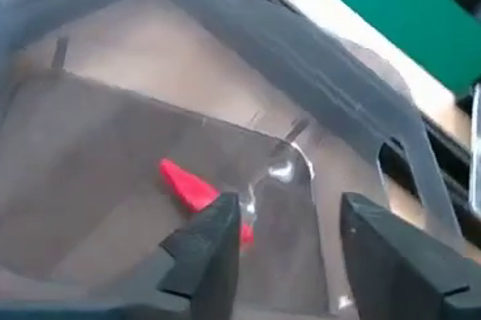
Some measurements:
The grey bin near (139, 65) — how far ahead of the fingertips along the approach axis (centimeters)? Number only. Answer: 16
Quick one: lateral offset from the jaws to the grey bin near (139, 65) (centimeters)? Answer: 8 to the left
